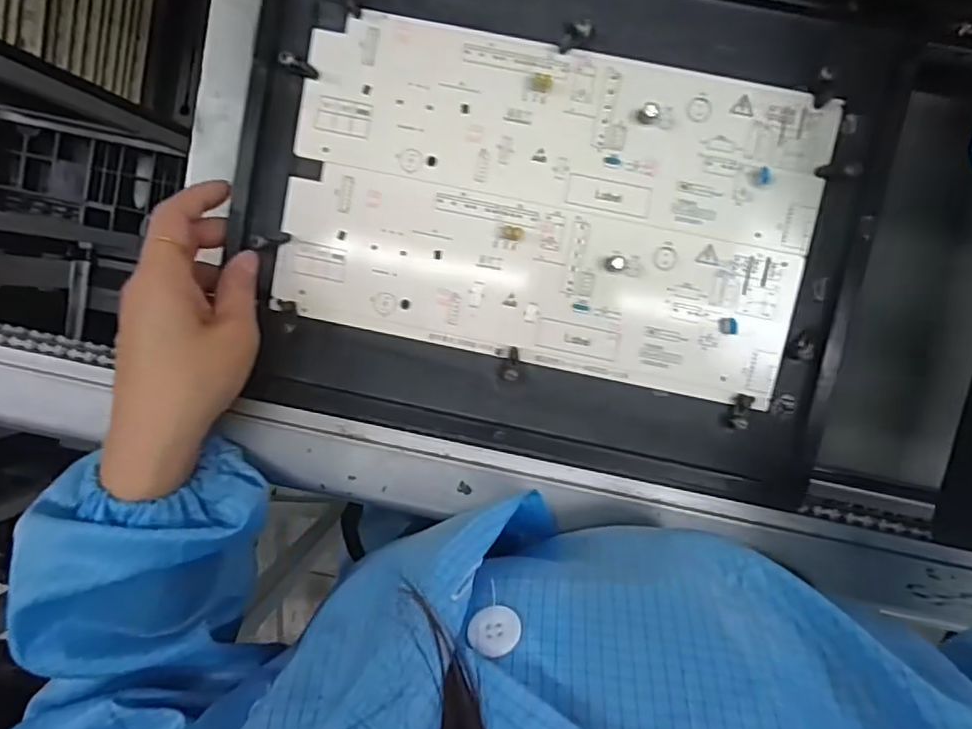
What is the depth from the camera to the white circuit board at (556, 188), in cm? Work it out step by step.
Edges: (292, 152), (809, 253)
Real size across the line of sight ≈ 29.6 cm
Size in pixels = √((809 - 292)² + (253 - 152)²) = 527 px
Focal length ≈ 620 px
Depth = focal length · real size / size in pixels = 620 · 29.6 / 527 = 34.8 cm
